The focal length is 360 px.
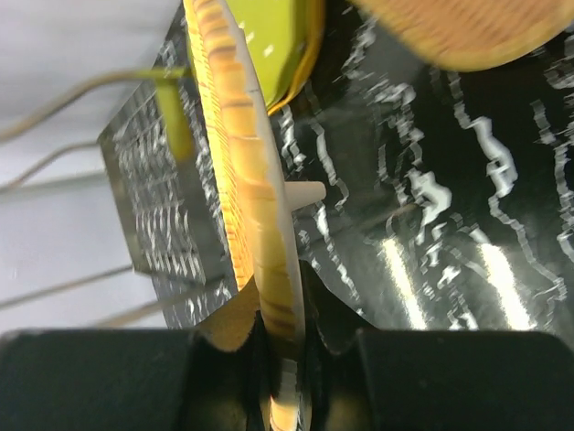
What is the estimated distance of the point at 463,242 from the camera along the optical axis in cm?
25.6

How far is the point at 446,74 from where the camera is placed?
0.783 feet

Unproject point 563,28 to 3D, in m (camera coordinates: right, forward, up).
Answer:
(0.132, 0.169, 0.089)

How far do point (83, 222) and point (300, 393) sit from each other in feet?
3.358

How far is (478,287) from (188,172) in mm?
468

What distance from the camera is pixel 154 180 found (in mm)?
725

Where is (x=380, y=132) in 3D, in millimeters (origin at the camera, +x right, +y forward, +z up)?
(76, 289, 67)

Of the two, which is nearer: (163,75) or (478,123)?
(478,123)

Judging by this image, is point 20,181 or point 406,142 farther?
point 20,181

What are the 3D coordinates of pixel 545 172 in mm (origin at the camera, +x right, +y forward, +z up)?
(152, 207, 25)

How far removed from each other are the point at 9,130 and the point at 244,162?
0.357 metres

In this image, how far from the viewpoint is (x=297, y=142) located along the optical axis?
37.0 centimetres

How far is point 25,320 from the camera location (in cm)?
84.5

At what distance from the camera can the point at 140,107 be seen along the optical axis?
0.677 meters

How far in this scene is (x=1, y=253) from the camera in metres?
0.850

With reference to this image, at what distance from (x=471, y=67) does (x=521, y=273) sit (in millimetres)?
134

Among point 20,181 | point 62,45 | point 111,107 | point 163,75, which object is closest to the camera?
point 163,75

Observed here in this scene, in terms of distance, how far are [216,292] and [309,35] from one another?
0.454 m

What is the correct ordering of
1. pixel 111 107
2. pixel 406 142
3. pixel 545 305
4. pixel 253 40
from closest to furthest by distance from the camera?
pixel 545 305, pixel 406 142, pixel 253 40, pixel 111 107

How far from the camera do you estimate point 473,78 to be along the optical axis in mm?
226

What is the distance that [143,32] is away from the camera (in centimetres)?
51.8

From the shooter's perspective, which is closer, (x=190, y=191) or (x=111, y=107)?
(x=190, y=191)

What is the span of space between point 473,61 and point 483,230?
110mm
